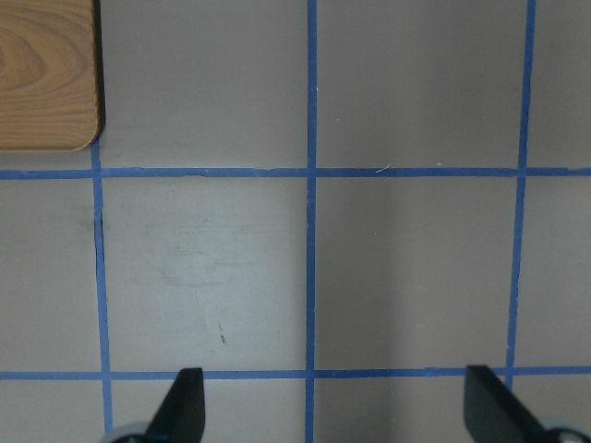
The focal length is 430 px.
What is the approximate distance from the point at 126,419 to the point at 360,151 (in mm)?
420

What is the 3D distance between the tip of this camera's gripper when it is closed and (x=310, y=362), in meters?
0.36

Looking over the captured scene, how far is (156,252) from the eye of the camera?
49.0 centimetres

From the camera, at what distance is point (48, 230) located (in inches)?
19.05

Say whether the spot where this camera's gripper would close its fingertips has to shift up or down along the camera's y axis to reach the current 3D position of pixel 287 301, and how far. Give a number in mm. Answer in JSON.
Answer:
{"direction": "down", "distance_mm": 36}

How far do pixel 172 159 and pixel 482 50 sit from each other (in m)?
0.37

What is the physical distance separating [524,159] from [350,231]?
0.21 meters

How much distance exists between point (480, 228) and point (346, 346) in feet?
0.68

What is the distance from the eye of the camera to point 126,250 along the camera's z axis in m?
0.49

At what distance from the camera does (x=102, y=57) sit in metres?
0.47

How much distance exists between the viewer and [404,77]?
1.556ft

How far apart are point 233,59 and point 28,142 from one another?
244 millimetres

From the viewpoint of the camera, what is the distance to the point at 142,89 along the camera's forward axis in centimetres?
47.0

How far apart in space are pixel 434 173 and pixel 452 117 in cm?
6.6

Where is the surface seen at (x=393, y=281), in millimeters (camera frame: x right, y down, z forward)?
(110, 72, 499)

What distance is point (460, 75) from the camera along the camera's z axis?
0.47m

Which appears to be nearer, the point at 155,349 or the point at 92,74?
the point at 92,74

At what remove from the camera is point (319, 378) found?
0.51 metres

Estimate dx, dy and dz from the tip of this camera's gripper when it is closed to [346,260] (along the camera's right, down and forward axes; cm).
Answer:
(4.3, -1.2, 33.5)

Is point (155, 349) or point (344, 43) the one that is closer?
point (344, 43)

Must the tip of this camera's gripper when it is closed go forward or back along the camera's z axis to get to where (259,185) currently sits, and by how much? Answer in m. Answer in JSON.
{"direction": "forward", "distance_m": 0.323}

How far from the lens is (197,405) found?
0.14 metres

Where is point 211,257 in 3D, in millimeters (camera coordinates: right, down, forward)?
(-102, 43, 492)

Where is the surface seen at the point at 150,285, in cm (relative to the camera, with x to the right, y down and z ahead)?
(-17.3, 7.5, 49.4)

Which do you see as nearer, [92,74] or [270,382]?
[92,74]
